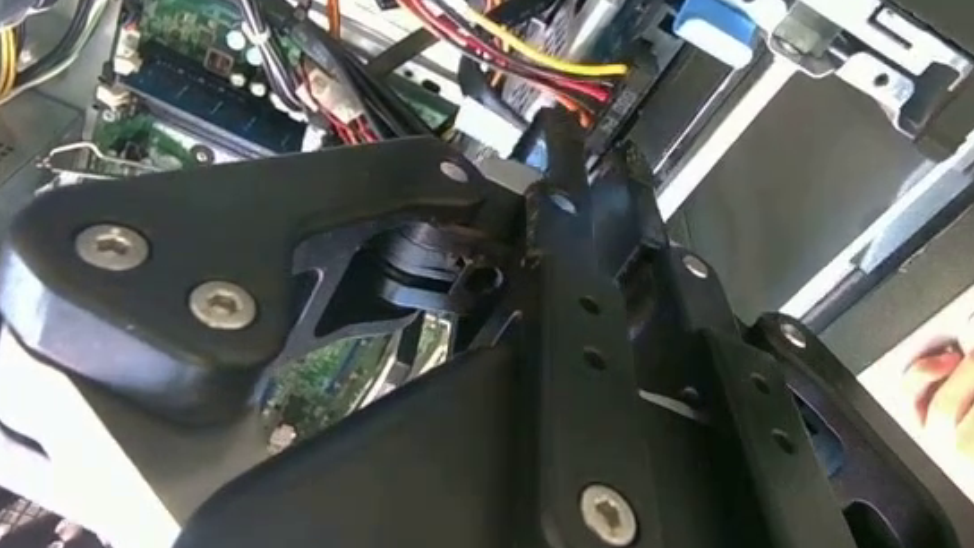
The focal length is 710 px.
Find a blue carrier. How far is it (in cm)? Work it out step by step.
Location: (718, 22)
Edges: (680, 6), (755, 49)
Apparent span = sqrt((755 - 680)**2 + (49 - 6)**2) = 86 px
Actual span ~ 1.7 cm
Depth = focal length * actual span / apparent span = 710 * 1.7 / 86 = 14.0 cm
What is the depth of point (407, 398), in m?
0.073
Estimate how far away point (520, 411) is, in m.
0.076
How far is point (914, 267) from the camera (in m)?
0.160
